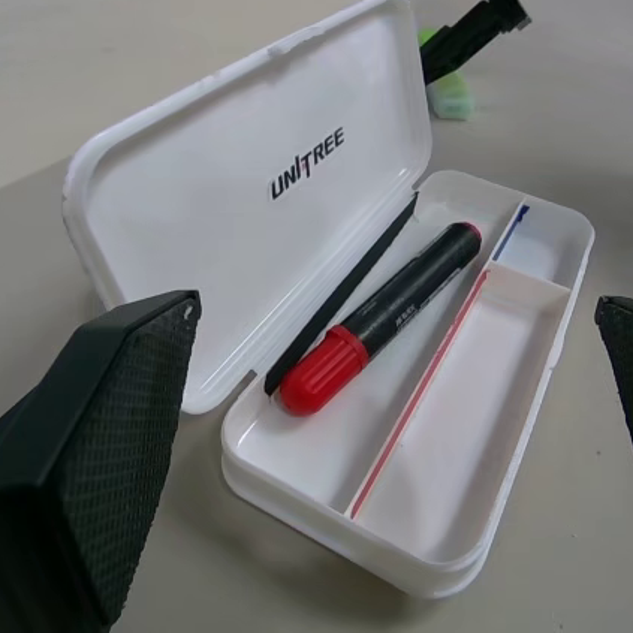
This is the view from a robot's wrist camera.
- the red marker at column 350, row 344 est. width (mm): 14
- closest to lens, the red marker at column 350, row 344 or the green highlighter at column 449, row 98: red marker
